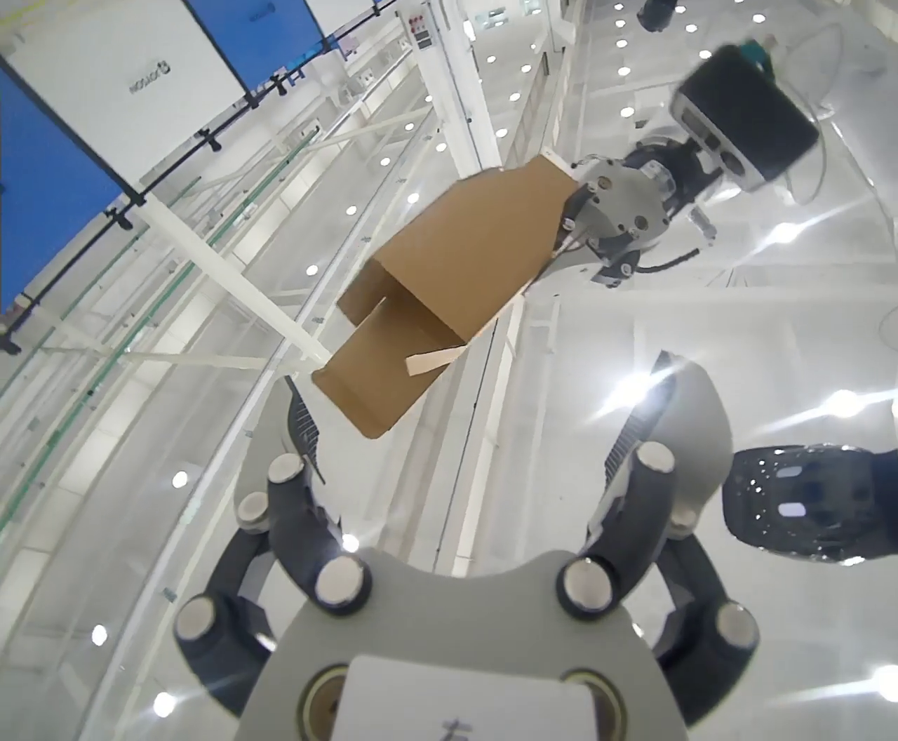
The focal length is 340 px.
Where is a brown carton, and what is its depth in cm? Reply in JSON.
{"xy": [457, 263], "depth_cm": 20.5}
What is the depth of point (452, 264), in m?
0.204
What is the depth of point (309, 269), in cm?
529.7
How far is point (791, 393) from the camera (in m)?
3.467
